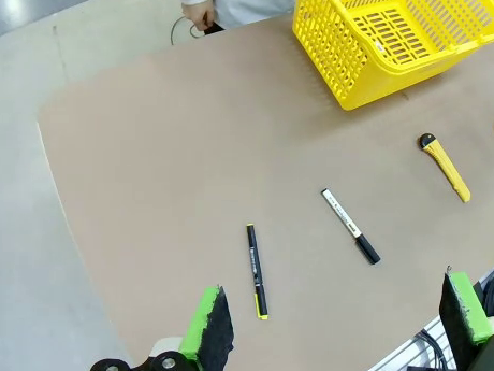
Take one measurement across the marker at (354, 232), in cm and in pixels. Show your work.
True span ≈ 13.7 cm
Opposite edges: (323, 190), (376, 262)
Apparent span = √((376 - 323)² + (262 - 190)²) = 89 px
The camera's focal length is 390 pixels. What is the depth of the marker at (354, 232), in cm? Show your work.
Distance = focal length · true span / apparent span = 390 · 13.7 / 89 = 60.0 cm
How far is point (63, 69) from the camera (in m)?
1.409
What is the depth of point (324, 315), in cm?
53.1
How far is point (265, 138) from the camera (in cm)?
59.6
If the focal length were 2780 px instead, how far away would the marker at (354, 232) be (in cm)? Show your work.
Distance = focal length · true span / apparent span = 2780 · 13.7 / 89 = 427.9 cm
